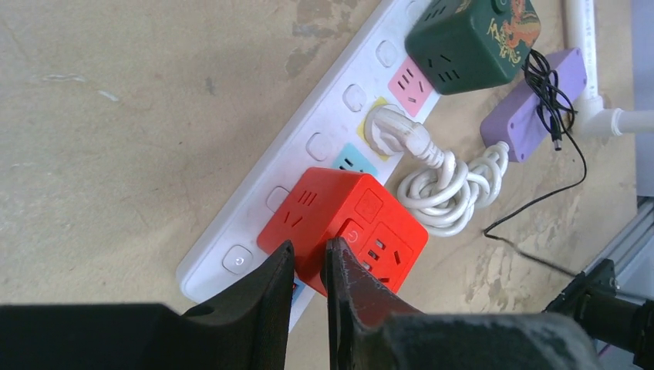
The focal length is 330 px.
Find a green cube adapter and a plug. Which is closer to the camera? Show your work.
Green cube adapter: at (470, 38), depth: about 19.5 cm
Plug: at (339, 204), depth: about 15.2 cm
Comparison: 15.2 < 19.5
Answer: plug
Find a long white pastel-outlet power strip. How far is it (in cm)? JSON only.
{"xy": [373, 77], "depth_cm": 22.6}
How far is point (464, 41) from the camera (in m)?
0.199
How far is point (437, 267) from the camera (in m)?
0.321
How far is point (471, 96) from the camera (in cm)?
32.4
